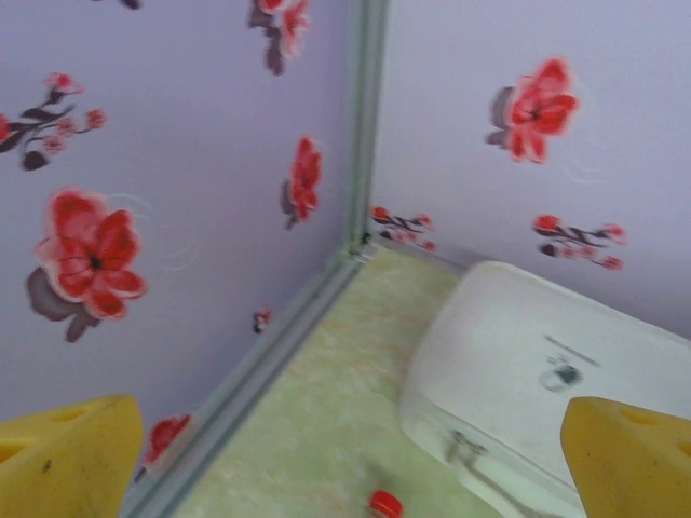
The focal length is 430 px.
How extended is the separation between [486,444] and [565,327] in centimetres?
16.3

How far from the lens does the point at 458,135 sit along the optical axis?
0.533m

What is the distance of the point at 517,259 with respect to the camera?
0.595 metres

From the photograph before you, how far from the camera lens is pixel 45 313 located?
288mm

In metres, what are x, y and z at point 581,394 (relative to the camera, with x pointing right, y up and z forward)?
(0.216, -0.124, 0.385)

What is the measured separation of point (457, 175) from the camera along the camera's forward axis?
1.857 feet

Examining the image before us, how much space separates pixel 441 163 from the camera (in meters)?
0.568

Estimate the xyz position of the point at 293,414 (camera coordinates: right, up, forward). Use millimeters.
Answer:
(-57, -169, 458)

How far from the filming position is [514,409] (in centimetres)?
37.1

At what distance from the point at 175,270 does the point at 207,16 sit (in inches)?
8.28

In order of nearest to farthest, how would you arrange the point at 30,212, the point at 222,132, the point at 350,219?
the point at 30,212
the point at 222,132
the point at 350,219

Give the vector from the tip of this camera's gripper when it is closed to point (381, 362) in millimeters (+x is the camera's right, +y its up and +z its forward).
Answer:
(42, -94, 412)

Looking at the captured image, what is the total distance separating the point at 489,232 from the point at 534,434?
30.3cm

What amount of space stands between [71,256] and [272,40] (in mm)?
250

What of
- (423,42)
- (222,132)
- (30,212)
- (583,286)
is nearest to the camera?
(30,212)

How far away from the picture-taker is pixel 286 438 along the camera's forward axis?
43.8cm

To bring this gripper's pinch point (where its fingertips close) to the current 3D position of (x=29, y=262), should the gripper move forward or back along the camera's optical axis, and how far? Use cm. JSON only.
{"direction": "forward", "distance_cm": 17.1}

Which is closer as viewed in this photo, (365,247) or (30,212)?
(30,212)

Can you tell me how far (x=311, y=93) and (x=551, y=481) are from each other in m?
0.432

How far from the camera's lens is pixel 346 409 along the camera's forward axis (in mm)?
463

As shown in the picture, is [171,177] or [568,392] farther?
[568,392]

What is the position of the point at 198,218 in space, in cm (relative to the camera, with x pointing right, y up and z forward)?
(-13.4, 3.7, 38.6)

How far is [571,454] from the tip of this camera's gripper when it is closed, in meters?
0.050

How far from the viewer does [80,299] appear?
309 mm

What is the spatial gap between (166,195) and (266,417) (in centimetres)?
25.5

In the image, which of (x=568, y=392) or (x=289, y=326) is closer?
(x=568, y=392)

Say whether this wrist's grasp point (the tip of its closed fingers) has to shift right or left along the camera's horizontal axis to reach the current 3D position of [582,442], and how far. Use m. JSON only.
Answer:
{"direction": "right", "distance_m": 0.048}
